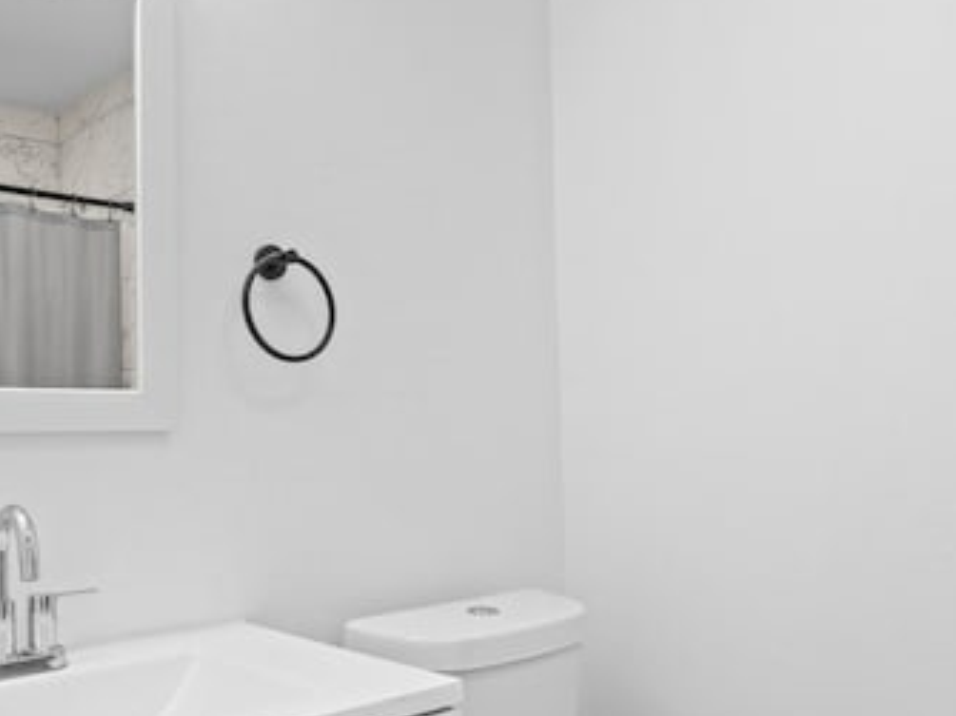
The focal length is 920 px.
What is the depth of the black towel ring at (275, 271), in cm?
146.2
